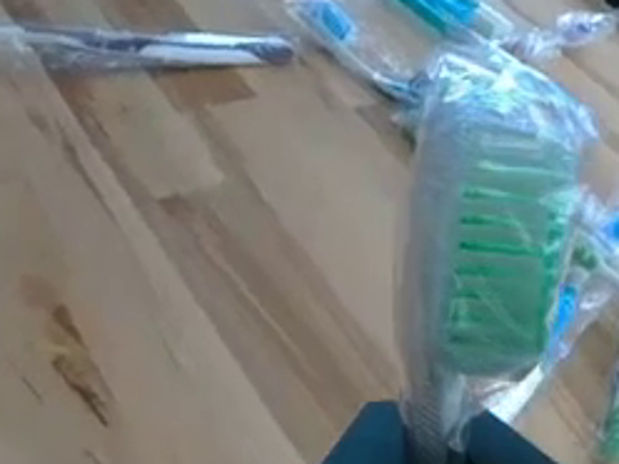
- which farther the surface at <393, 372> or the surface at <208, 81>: The surface at <208, 81>.
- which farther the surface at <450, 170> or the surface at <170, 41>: The surface at <170, 41>.
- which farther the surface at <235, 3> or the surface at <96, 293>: The surface at <235, 3>.
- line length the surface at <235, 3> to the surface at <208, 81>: 7.9 cm.
